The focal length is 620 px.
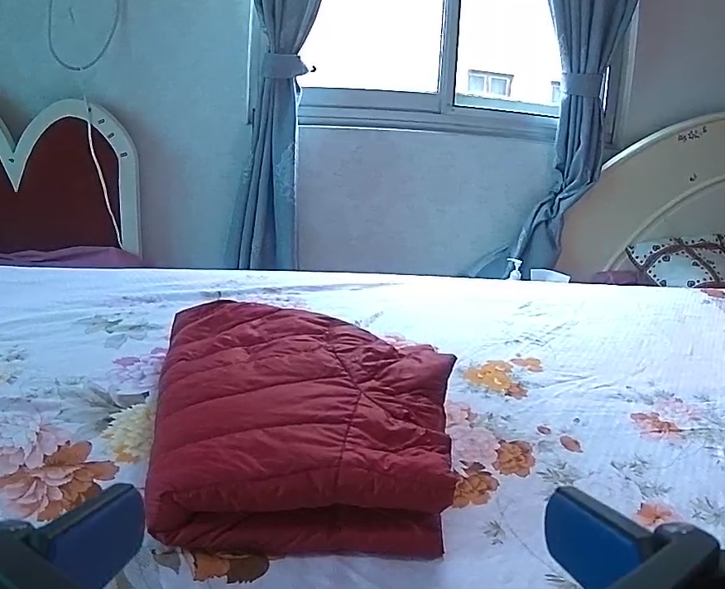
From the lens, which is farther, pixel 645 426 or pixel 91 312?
pixel 91 312

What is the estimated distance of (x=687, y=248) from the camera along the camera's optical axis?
172.4cm

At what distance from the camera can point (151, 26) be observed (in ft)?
4.84

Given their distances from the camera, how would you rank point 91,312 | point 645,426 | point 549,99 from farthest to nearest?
point 549,99 > point 91,312 > point 645,426

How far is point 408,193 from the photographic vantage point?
1.76m

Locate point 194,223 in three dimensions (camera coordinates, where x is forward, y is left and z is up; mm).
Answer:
(1668, 464, 202)

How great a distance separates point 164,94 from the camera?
5.064 ft

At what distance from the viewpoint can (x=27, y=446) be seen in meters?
0.46

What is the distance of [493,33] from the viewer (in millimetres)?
1661

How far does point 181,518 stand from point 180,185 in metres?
1.38

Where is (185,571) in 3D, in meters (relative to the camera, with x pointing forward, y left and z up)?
(0.357, 0.114, -0.177)

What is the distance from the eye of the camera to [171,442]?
1.391 feet

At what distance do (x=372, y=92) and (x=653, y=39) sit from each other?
87.7cm

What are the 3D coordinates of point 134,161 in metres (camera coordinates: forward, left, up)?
(1.573, 0.614, 0.368)

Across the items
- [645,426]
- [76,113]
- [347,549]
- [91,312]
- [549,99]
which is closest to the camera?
[347,549]

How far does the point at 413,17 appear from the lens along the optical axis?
1.62m

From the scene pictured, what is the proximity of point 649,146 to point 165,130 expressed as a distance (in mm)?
1403

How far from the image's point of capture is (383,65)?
165.9cm

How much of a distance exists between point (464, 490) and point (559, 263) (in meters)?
1.43

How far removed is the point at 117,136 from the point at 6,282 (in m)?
0.88

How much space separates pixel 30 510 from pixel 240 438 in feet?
0.56

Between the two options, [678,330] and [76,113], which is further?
[76,113]
